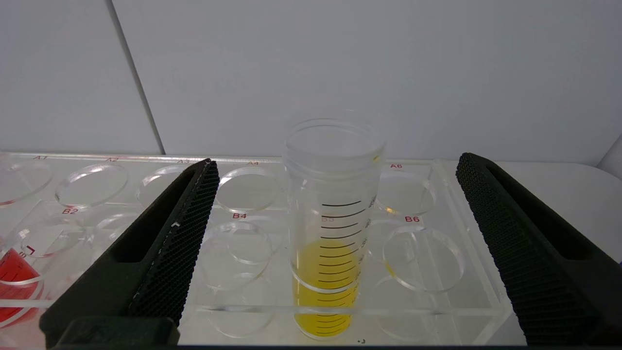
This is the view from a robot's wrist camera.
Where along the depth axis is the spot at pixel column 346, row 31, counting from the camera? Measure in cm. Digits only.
21.8

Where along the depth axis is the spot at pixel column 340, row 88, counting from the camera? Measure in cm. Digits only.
24.5

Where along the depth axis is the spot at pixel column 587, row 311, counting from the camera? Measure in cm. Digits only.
6.4

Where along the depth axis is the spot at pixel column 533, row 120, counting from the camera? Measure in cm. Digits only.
26.2

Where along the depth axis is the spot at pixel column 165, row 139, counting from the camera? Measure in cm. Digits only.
27.5

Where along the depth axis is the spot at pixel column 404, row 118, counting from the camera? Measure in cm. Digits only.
26.1

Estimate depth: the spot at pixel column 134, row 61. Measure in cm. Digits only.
23.1

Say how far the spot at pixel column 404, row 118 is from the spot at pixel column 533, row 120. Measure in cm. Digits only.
10.9

